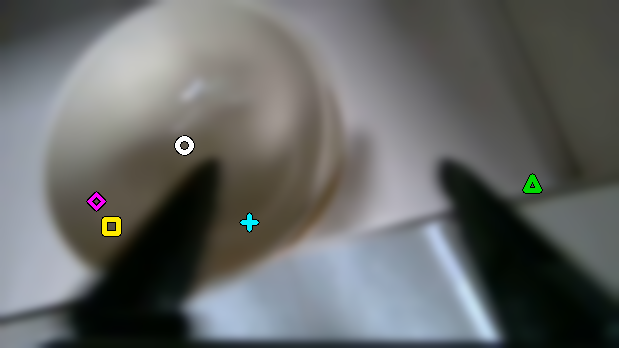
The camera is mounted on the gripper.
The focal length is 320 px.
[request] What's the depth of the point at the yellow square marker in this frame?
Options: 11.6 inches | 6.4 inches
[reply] 6.4 inches
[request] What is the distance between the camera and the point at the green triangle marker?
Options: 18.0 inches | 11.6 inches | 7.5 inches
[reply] 7.5 inches
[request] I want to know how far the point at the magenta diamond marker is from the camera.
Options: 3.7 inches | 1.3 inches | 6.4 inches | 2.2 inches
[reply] 6.4 inches
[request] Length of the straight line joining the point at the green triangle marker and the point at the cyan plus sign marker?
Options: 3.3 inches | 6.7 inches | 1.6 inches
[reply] 6.7 inches
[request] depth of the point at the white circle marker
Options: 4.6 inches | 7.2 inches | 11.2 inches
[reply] 7.2 inches
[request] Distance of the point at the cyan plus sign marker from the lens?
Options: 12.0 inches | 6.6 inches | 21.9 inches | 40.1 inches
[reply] 6.6 inches
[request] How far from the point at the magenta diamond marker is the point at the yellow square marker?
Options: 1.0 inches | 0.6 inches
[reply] 0.6 inches
